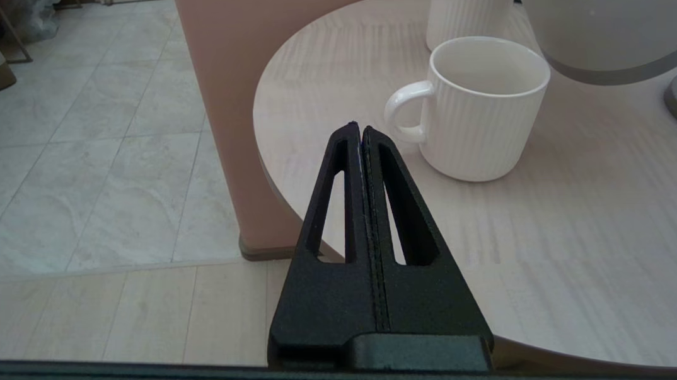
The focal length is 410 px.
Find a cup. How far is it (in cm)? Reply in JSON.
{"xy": [466, 3], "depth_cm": 43.4}
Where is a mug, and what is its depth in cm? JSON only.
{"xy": [480, 109], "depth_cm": 29.3}
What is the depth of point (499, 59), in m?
0.345
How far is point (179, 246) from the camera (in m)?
1.106
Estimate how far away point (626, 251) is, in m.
0.291
